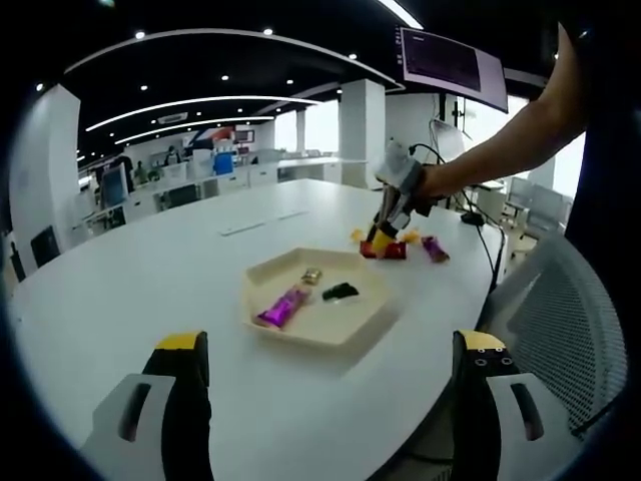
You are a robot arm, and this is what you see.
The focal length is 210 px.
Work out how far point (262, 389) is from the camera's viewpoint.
172 mm
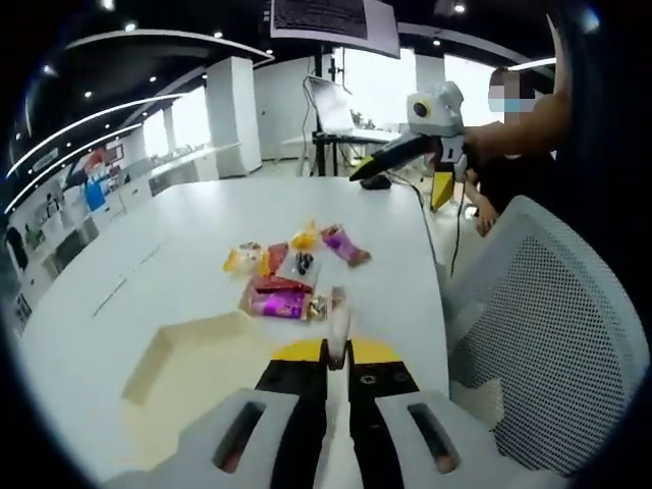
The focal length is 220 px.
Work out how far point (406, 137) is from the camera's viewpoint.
286 mm
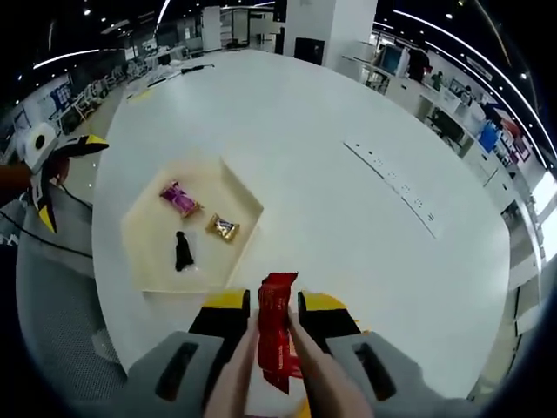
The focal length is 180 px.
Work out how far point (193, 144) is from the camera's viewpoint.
352 mm
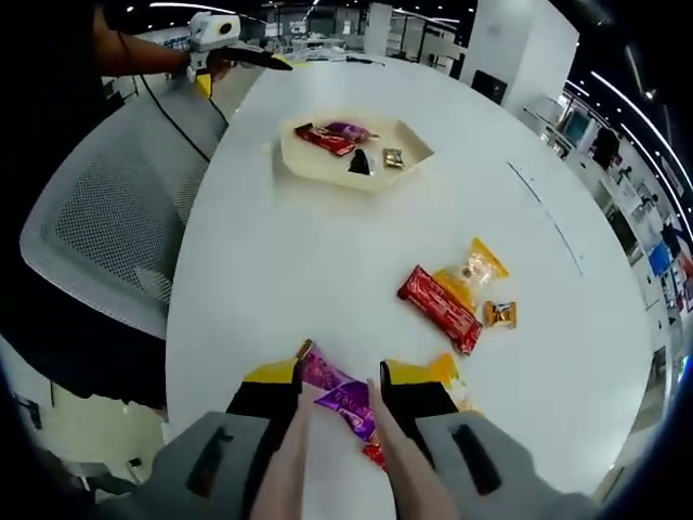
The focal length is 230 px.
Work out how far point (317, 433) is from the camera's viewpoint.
128 mm
